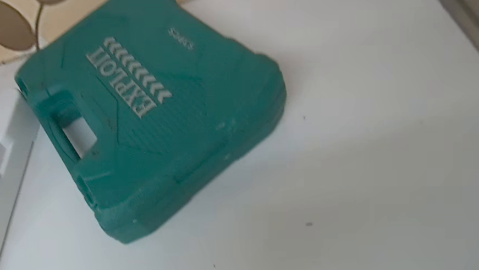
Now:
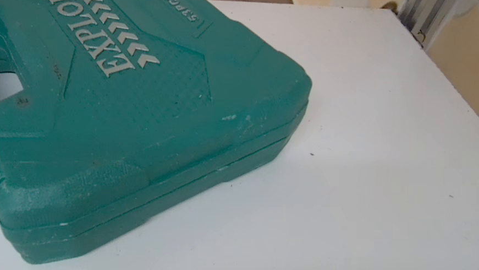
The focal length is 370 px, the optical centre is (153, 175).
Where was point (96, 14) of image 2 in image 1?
[125, 66]
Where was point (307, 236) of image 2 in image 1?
[300, 184]
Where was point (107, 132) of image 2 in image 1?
[146, 160]
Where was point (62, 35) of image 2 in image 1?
[108, 93]
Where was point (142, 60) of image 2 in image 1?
[160, 96]
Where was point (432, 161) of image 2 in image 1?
[412, 91]
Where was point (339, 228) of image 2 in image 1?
[325, 172]
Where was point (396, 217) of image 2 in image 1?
[372, 152]
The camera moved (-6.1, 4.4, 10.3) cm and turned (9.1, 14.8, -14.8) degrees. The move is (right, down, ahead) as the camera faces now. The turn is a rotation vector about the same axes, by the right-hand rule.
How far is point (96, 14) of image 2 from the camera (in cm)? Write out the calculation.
Same point in image 1: (125, 66)
Lens distortion: small, but non-square pixels can throw off triangulation
Estimated depth ≈ 25.1 cm
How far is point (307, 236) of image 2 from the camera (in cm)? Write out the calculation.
Same point in image 1: (300, 184)
Lens distortion: small
Corrected for the turn = (300, 184) rotated by (-9.1, -14.8, 14.8) degrees = (186, 265)
Parallax in x = 186 − 307 = -121 px
Pixels from centre = 186 − 153 = 33 px
Depth = (focal length × move right − pixels from centre × move ahead) ÷ parallax = (370 × (-6.1) − 33 × 10.3) ÷ (-121) = (-2257 − 339.9) ÷ (-121) = -2596.9 ÷ (-121) = 21.5 cm
